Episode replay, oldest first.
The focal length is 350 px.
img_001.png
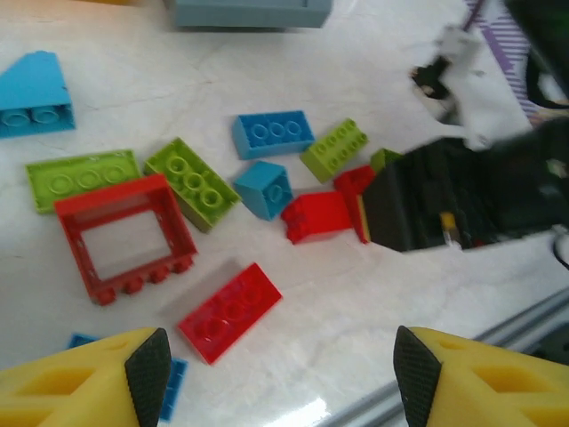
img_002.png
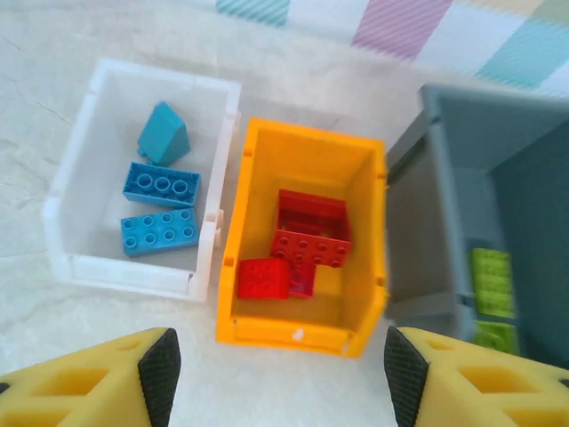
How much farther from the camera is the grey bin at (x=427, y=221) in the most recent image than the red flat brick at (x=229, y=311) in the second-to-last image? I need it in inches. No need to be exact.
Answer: 2 inches
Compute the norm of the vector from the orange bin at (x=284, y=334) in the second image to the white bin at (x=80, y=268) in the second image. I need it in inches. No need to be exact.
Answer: 7 inches
